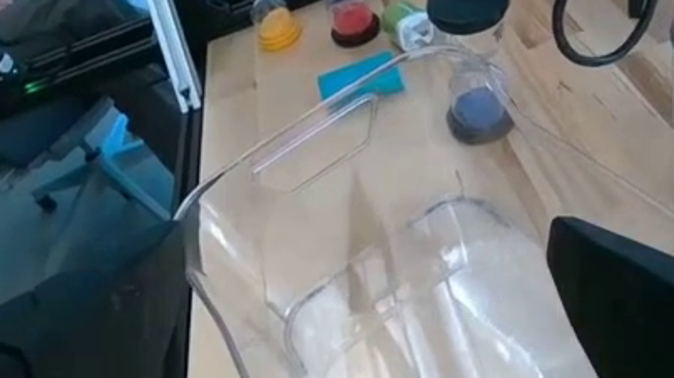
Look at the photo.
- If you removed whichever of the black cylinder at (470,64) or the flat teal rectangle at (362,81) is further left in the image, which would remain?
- The black cylinder.
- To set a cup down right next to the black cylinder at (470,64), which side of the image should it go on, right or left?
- Right.
